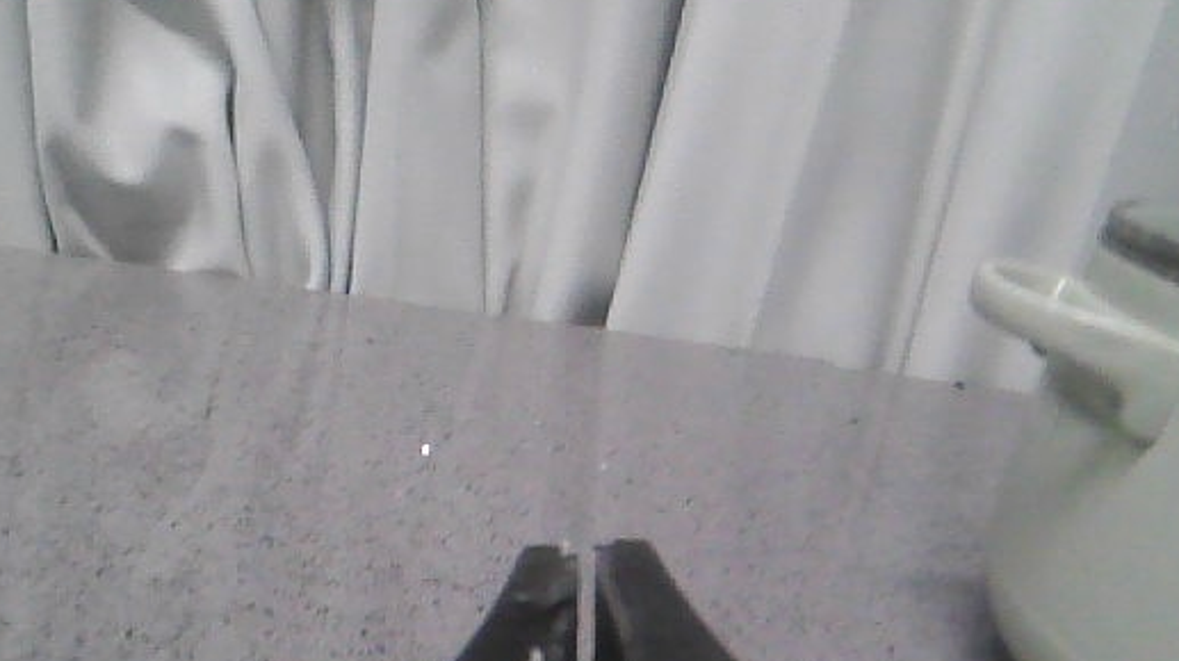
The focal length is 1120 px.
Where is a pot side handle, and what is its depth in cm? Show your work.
Position in the image: (1052, 311)
Endpoints: (974, 280), (1176, 401)
Size in pixels = sqrt((1176 - 974)^2 + (401 - 280)^2) = 235 px
Real size ≈ 5.9 cm
Depth = focal length * real size / size in pixels = 1120 * 5.9 / 235 = 28.1 cm
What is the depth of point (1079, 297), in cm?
32.7
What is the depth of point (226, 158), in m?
0.618
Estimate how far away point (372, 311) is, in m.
0.628
